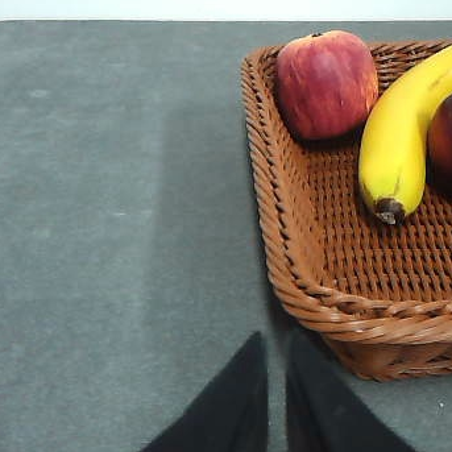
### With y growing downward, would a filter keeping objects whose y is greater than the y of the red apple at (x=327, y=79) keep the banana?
yes

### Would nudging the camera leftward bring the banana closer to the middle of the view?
no

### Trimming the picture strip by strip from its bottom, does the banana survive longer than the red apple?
no

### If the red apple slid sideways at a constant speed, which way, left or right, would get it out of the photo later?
left

